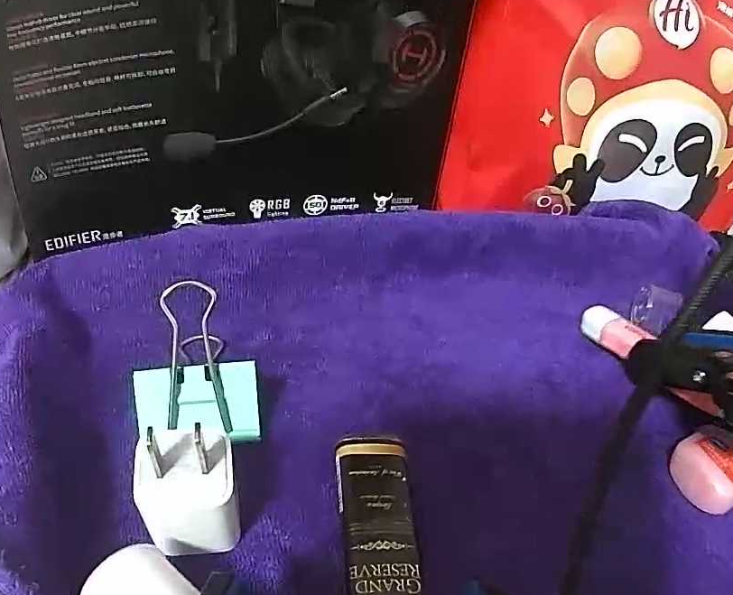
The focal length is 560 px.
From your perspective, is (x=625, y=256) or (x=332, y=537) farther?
(x=625, y=256)

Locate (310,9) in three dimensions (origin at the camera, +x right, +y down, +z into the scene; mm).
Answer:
(-22, -124, 212)

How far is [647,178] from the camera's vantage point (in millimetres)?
286

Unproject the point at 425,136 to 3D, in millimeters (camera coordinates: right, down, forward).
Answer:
(29, -81, 267)

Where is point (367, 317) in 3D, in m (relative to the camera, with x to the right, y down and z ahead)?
(0.001, 0.008, 0.230)

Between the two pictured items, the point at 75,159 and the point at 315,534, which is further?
the point at 75,159

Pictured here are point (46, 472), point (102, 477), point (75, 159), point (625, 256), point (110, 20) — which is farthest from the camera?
point (625, 256)

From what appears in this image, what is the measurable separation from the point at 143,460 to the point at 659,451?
7.46 inches

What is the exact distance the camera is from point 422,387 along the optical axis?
0.20 meters

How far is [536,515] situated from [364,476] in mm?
60

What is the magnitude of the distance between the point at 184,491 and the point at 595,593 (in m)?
0.13

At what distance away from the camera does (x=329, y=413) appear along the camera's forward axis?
0.19 meters

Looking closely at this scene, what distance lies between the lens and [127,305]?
20.0 cm

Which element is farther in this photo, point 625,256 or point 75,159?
point 625,256

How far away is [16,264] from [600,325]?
0.28 metres

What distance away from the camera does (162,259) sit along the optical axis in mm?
206

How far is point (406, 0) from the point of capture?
8.63 inches

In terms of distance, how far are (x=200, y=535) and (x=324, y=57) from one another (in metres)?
0.20

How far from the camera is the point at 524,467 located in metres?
0.18

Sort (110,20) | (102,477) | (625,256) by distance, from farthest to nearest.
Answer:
(625,256)
(110,20)
(102,477)

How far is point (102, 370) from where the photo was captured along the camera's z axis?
185 millimetres

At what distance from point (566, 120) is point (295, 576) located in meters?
0.24

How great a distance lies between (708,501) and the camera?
6.55 inches
